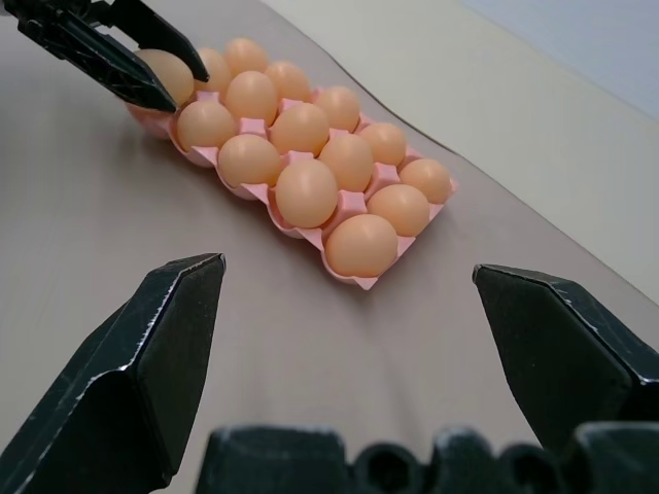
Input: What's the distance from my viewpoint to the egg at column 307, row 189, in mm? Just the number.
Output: 244
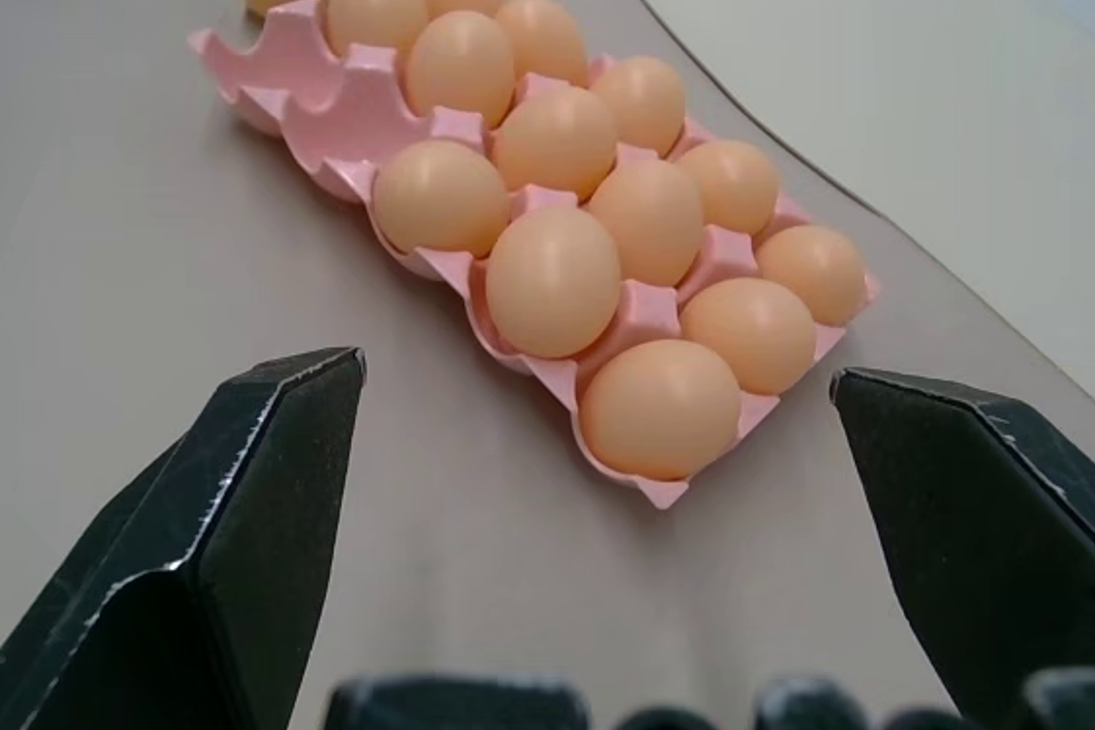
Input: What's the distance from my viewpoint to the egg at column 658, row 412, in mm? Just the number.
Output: 208
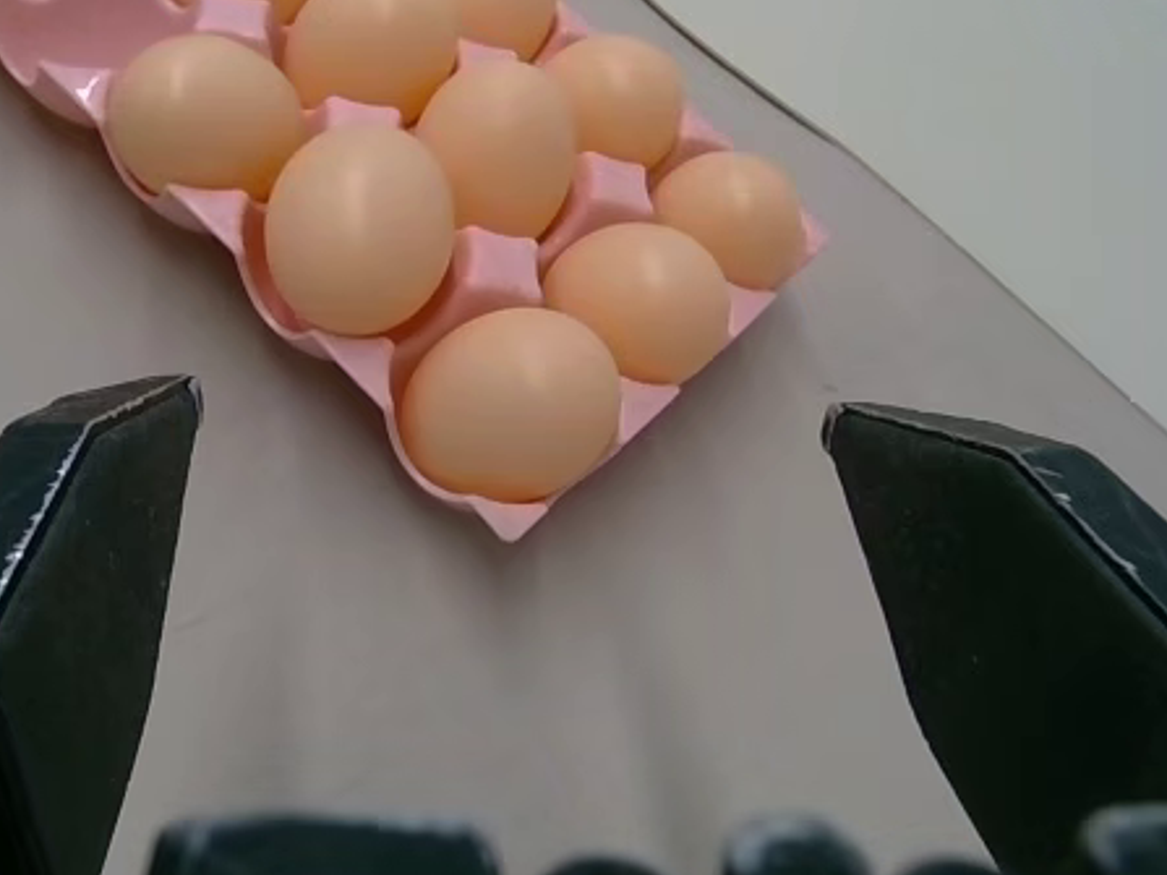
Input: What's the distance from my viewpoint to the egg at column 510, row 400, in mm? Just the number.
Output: 200
